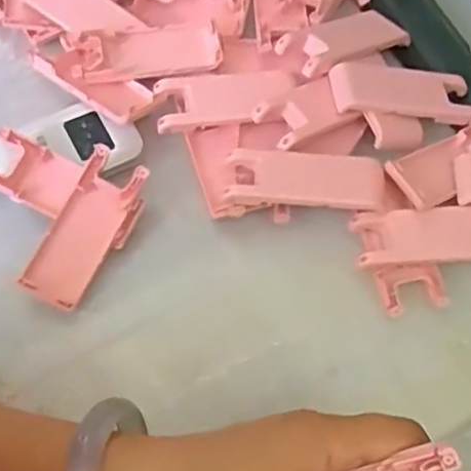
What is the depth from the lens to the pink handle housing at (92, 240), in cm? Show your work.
Edge pixels: (140, 166), (57, 308)
Real size across the view ≈ 10.5 cm
Apparent size = sqrt((140 - 57)^2 + (308 - 166)^2) = 164 px
Focal length ≈ 660 px
Depth = focal length * real size / apparent size = 660 * 10.5 / 164 = 42.3 cm
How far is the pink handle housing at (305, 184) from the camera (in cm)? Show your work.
Edge pixels: (233, 176), (384, 184)
Real size across the view ≈ 9.7 cm
Apparent size = sqrt((384 - 233)^2 + (184 - 176)^2) = 151 px
Depth = focal length * real size / apparent size = 660 * 9.7 / 151 = 42.4 cm
